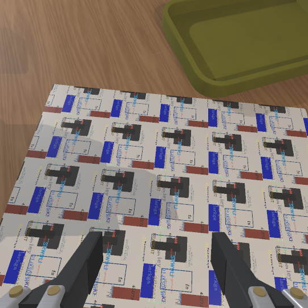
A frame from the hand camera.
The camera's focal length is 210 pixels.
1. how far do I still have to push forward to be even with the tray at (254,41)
177 millimeters
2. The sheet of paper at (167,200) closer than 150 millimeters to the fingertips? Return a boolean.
true
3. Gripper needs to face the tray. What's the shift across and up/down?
right by 131 millimeters, then up by 187 millimeters
